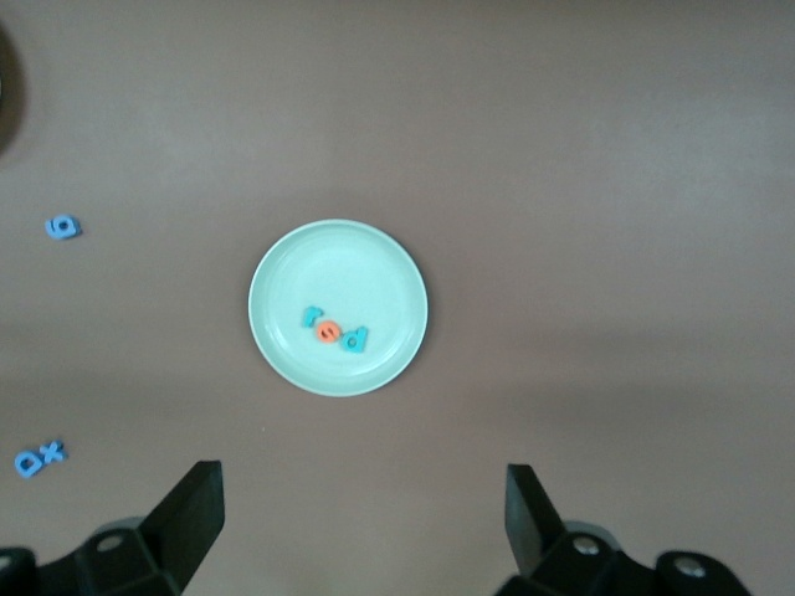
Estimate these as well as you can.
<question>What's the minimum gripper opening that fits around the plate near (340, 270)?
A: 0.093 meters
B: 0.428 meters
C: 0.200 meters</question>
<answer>C</answer>
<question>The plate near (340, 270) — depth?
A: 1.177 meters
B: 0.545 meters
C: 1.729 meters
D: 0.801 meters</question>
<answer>B</answer>
